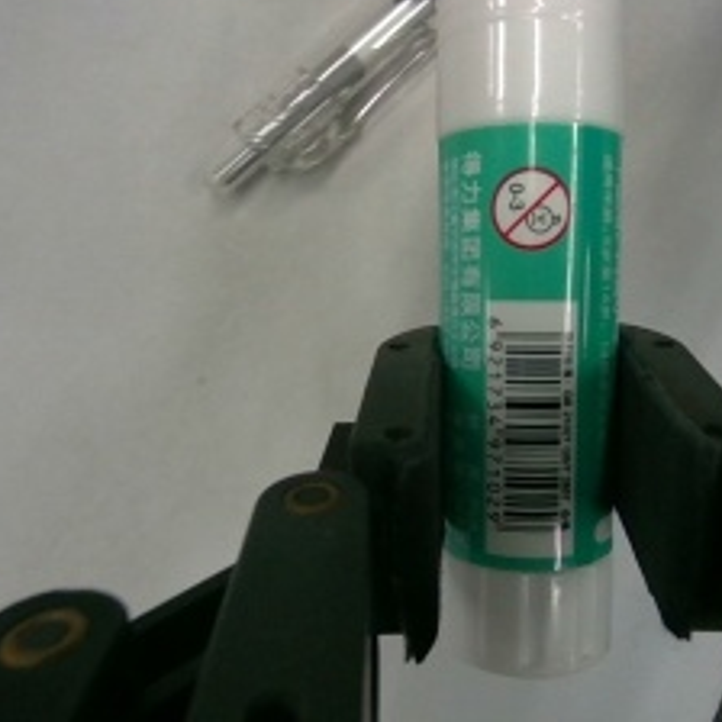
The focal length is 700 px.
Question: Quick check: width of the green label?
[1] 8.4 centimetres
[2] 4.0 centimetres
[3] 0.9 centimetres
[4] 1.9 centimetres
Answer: 4

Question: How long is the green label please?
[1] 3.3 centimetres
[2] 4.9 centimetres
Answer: 2

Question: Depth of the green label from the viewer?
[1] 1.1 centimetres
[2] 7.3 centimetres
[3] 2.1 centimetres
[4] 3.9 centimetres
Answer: 2

